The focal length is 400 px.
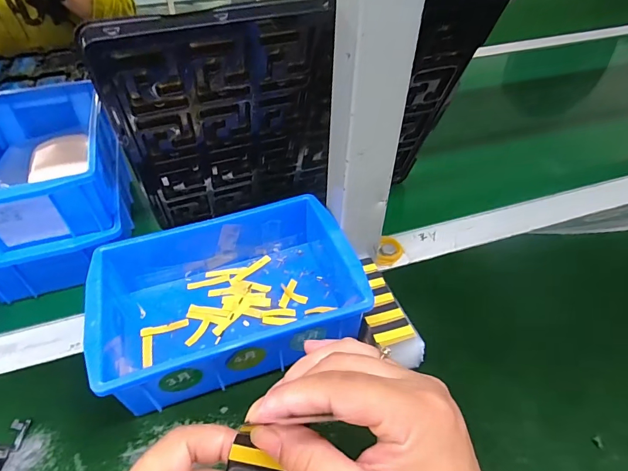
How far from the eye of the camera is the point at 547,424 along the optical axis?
287mm

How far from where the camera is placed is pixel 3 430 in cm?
27.8

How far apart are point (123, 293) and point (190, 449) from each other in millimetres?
213

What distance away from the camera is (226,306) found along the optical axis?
0.347 meters

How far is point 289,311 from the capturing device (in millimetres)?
345

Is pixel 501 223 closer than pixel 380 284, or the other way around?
pixel 380 284

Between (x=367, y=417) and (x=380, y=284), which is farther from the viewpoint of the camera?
(x=380, y=284)

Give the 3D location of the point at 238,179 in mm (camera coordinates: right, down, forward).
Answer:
(-74, -55, 387)

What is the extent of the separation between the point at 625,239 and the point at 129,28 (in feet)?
1.565

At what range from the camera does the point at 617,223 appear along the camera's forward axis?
438mm

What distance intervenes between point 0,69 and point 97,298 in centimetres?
67.4

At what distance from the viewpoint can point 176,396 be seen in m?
0.279

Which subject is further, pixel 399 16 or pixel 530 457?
pixel 530 457

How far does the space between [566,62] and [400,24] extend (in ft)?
4.136

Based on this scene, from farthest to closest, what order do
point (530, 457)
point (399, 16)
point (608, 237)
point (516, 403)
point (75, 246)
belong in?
point (608, 237) → point (75, 246) → point (516, 403) → point (530, 457) → point (399, 16)

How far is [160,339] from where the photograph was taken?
327mm

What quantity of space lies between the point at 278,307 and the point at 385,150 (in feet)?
0.521

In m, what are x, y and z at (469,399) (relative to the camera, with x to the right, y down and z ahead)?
(0.119, 0.126, 0.309)

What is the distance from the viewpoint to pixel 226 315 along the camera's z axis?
34.0 cm

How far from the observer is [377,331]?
304 mm

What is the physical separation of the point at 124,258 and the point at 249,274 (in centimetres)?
10.9

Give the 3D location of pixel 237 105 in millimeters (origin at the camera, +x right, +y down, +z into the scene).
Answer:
(-60, -101, 309)

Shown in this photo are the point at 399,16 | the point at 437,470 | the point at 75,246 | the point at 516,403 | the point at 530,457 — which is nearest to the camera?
the point at 437,470
